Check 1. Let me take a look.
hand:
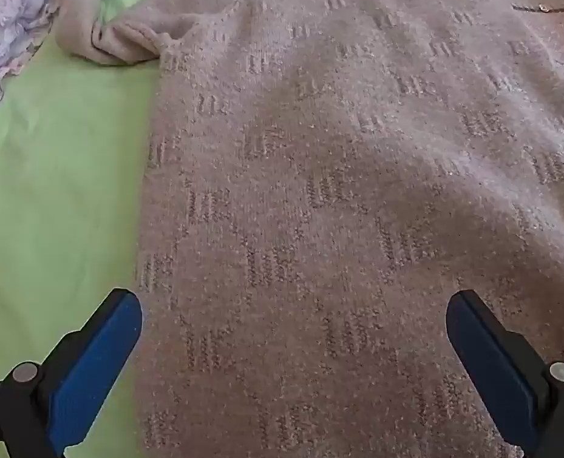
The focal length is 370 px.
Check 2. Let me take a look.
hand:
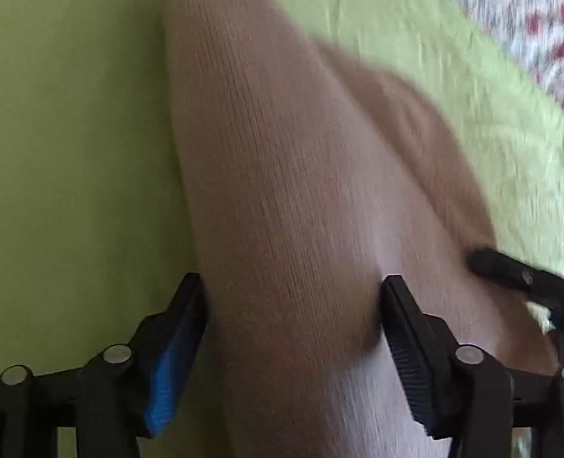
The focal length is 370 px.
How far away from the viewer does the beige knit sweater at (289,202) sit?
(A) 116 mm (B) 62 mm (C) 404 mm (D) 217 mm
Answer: (A)
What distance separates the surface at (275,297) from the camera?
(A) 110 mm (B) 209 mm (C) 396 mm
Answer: (A)
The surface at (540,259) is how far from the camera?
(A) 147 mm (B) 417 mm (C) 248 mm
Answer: (B)
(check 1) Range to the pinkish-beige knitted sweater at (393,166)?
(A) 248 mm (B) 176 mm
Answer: (B)
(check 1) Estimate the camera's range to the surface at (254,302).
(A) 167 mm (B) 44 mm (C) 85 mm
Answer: (A)
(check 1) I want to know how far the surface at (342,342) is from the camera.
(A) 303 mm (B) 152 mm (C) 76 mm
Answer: (B)
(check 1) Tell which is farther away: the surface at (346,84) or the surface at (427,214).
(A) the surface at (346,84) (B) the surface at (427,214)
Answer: (A)
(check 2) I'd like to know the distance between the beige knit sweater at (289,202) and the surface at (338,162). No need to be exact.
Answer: 27 mm
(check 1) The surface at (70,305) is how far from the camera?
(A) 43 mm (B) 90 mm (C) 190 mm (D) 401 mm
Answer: (C)
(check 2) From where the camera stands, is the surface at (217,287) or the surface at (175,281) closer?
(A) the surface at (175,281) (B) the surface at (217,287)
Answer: (B)
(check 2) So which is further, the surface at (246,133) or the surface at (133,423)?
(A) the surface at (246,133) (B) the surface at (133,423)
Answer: (A)
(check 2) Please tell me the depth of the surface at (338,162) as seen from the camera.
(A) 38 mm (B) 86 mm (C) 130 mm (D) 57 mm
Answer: (C)
